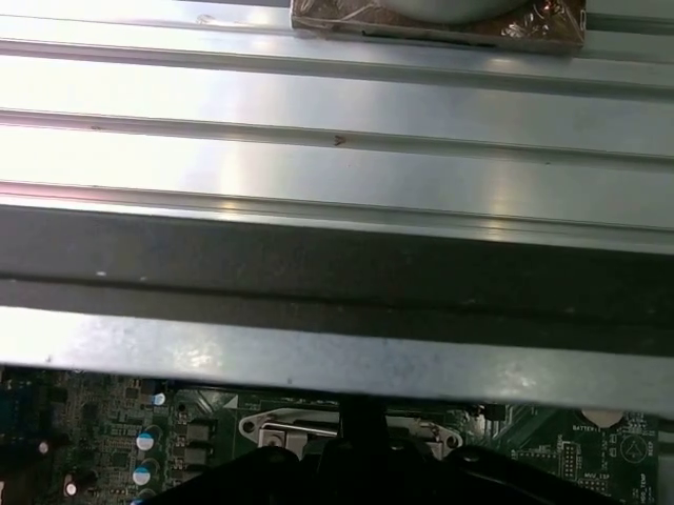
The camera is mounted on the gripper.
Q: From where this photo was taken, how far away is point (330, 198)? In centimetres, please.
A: 23.1 cm
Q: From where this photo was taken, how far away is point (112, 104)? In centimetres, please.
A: 23.1 cm
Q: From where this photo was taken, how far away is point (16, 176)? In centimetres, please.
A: 22.5 cm
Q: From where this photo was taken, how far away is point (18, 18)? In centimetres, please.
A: 23.4 cm
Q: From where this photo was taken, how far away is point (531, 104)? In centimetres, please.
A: 23.5 cm
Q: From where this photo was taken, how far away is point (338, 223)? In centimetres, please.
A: 23.1 cm
